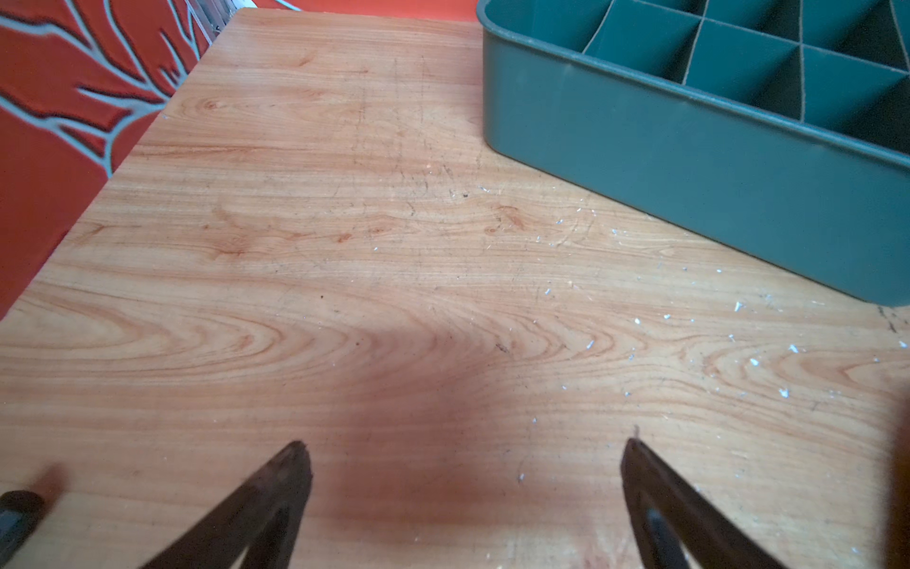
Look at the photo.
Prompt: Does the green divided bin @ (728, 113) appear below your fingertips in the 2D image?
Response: no

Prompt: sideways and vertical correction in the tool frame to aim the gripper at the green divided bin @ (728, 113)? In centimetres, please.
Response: right: 13.0 / up: 8.4

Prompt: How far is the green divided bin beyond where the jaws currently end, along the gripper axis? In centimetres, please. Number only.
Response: 10.6

